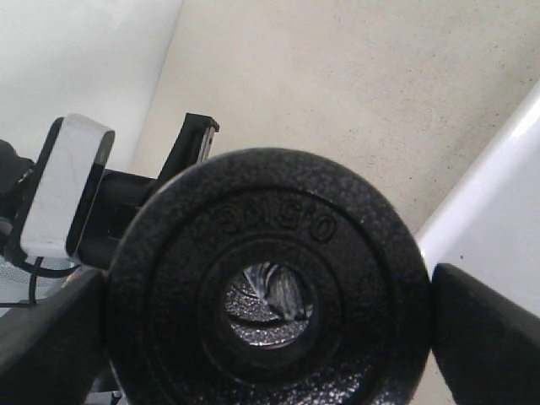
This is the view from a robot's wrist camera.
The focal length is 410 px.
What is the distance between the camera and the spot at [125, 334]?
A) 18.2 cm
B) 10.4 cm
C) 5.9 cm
B)
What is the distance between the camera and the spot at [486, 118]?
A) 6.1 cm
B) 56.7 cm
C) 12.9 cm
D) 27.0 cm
D)
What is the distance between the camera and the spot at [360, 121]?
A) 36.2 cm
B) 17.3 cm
A)
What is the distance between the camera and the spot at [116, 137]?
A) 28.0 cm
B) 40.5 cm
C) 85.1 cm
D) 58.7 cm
C)
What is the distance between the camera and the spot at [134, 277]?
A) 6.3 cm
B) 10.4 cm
B)
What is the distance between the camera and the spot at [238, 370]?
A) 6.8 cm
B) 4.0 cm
A)
